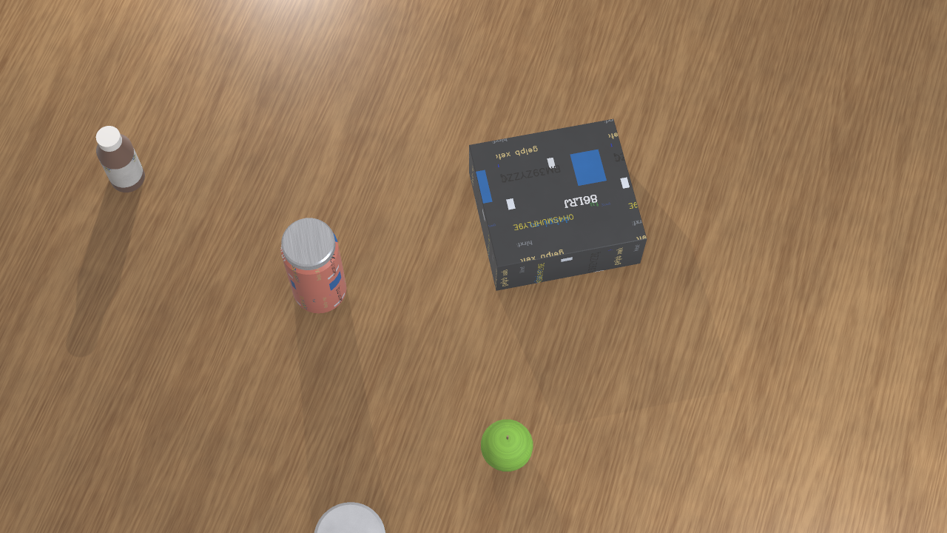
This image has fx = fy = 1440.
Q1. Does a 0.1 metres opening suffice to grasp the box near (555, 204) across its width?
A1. No

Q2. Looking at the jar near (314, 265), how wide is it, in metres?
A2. 0.07 metres

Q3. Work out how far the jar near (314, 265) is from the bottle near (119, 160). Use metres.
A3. 0.32 metres

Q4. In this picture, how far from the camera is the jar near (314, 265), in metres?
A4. 1.70 metres

